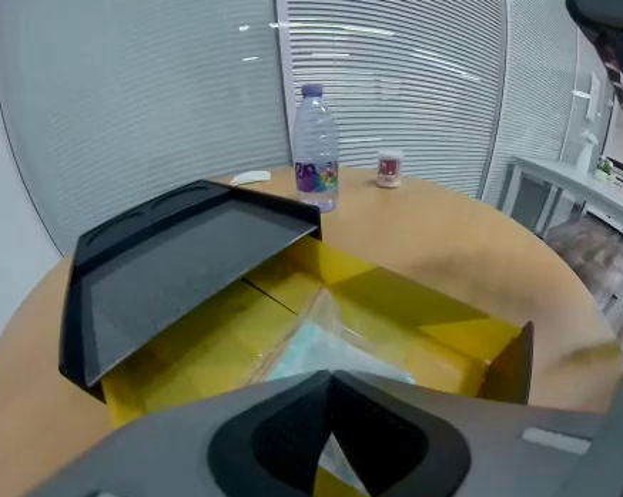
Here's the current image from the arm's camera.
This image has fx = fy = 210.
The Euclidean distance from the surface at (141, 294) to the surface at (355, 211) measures 31.8 centimeters.
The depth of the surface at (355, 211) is 36.4 centimeters.
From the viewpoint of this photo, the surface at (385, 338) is 16.3 centimeters away.
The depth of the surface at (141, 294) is 15.0 centimeters.
